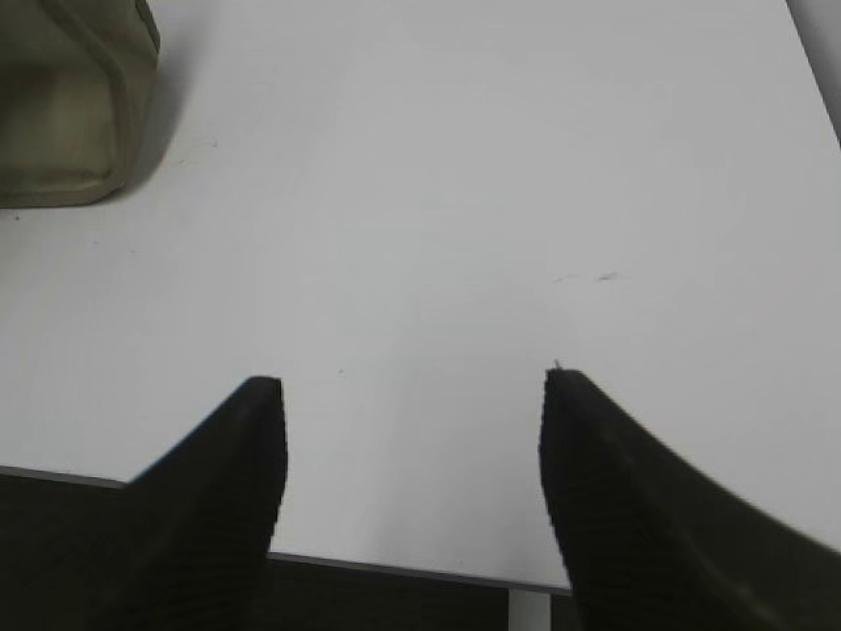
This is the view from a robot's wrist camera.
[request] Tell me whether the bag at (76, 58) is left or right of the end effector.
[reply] Left.
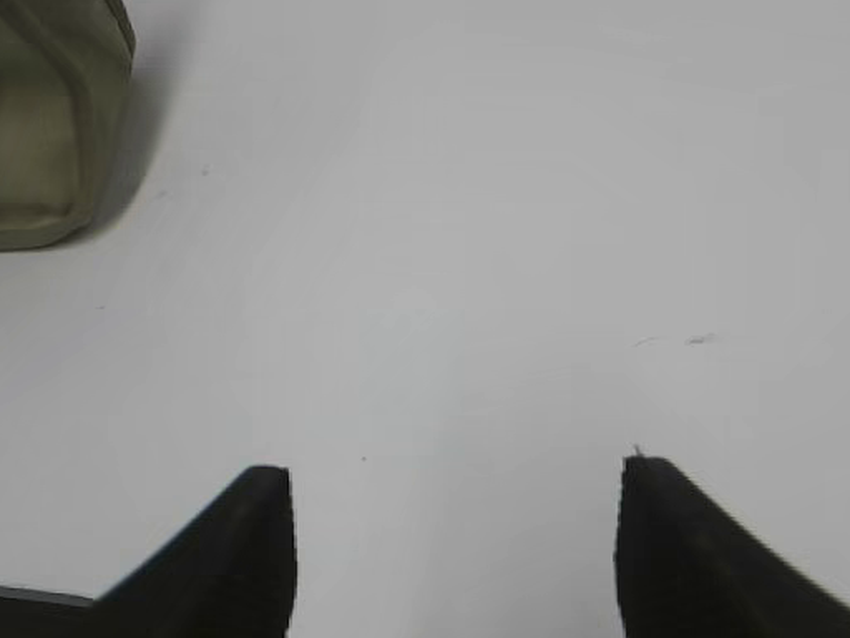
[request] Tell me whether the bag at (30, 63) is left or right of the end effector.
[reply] Left.
